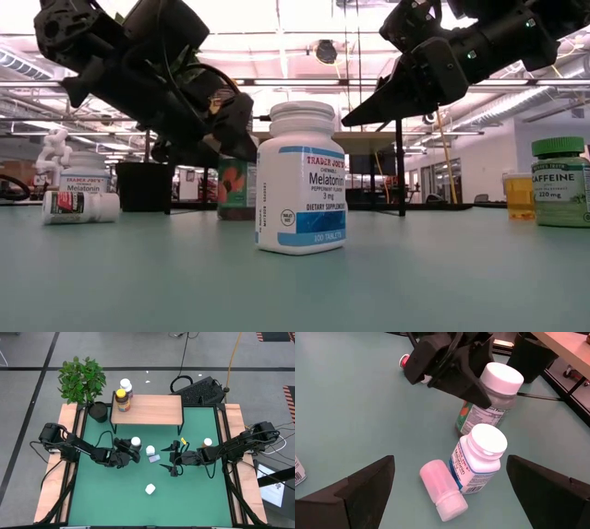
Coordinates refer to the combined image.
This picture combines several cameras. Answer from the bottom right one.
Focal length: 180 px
Robot, is the upright white bottle @ x=479, y=460 under 40 mm from your finger tips?
no
